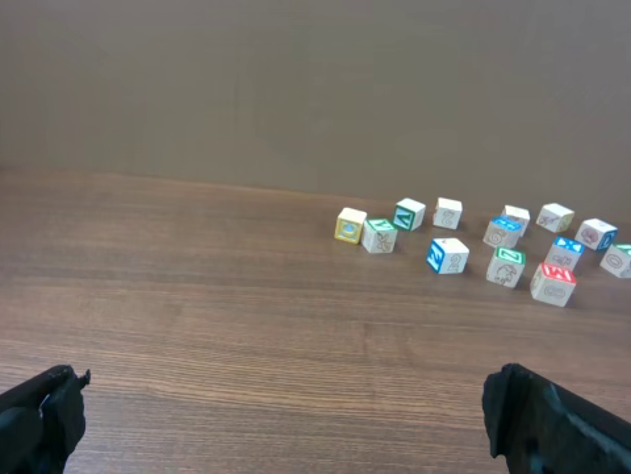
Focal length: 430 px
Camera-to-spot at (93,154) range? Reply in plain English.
In this image, the depth of the spot at (93,154) is roughly 23.5 inches.
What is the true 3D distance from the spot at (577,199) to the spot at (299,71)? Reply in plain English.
A string stretched from the spot at (577,199) to the spot at (299,71) would measure 17.8 inches.
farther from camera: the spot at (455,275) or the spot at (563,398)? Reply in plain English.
Of the spot at (455,275) and the spot at (563,398), the one farther from the camera is the spot at (455,275).
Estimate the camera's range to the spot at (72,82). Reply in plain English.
The spot at (72,82) lies at roughly 21.6 inches from the camera.
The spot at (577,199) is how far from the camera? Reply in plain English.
Measured from the camera, the spot at (577,199) is 25.7 inches away.
